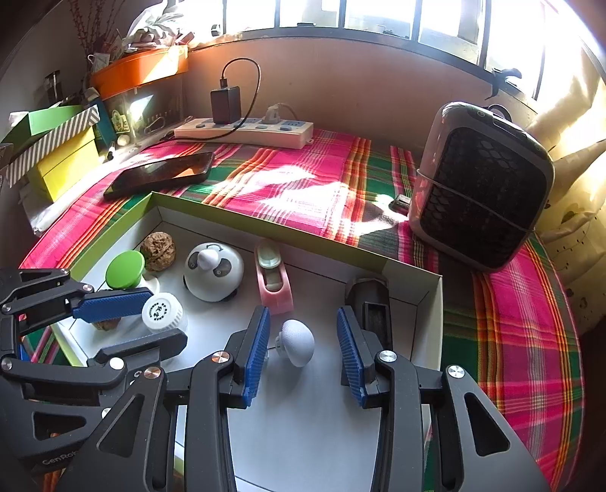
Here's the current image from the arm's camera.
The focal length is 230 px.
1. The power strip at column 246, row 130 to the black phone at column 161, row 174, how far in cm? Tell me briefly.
About 15.1 centimeters apart.
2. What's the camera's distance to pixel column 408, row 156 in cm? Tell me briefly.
About 35.2 centimeters.
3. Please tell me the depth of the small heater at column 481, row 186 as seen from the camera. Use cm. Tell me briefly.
About 13.0 centimeters from the camera.
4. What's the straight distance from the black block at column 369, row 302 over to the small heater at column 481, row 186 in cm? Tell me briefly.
That's roughly 12.4 centimeters.
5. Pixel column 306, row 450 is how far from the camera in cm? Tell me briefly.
I'd say 8.9 centimeters.
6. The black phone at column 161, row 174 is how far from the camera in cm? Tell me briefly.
Looks like 24.8 centimeters.
